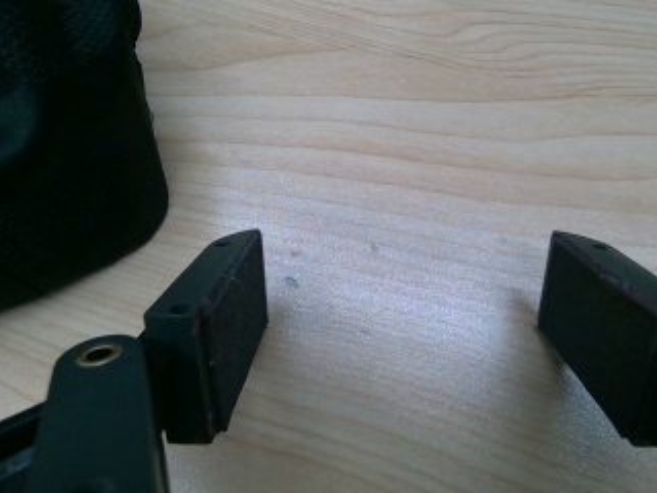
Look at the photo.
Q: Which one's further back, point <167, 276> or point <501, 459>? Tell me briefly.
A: The farther one is point <167, 276>.
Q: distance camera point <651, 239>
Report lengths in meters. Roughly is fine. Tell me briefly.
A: Roughly 0.11 metres.
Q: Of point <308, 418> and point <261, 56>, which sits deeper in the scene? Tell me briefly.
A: My answer is point <261, 56>.
